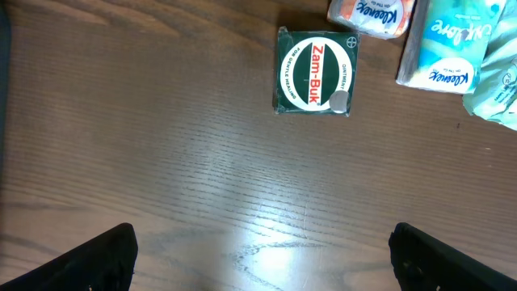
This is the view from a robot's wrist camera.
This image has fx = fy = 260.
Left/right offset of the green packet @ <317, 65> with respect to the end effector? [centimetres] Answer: Best guess: 4.3 centimetres right.
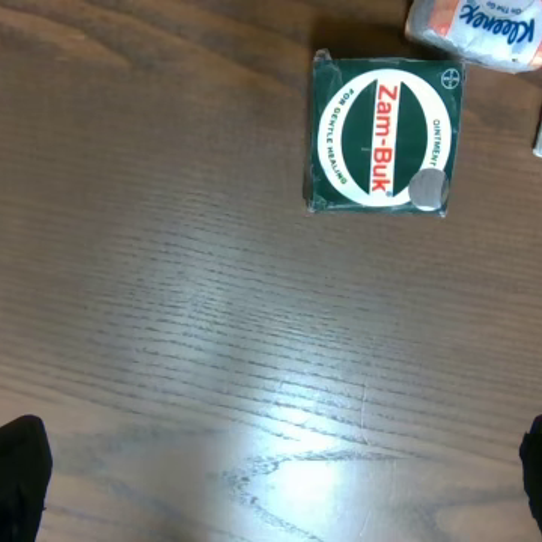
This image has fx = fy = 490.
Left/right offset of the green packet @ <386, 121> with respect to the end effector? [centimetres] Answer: Best guess: 4.3 centimetres right.
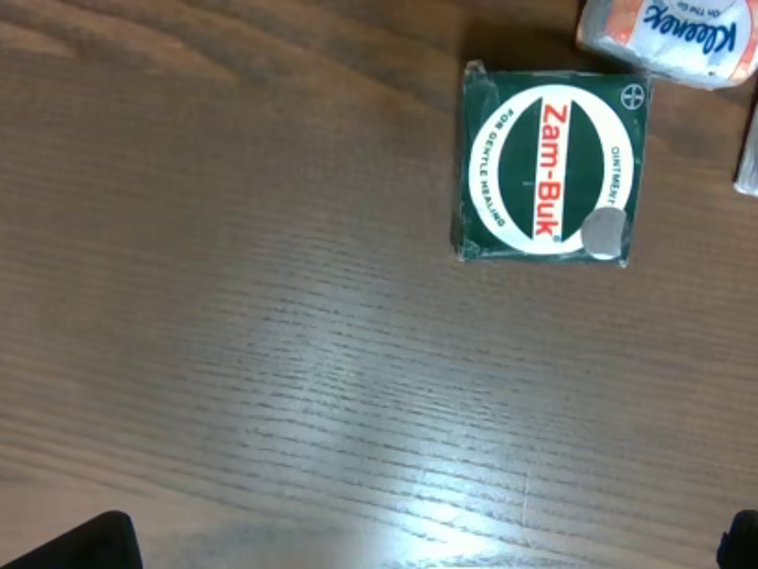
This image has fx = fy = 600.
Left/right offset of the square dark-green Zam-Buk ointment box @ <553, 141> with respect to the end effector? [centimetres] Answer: Best guess: 4.4 centimetres right.
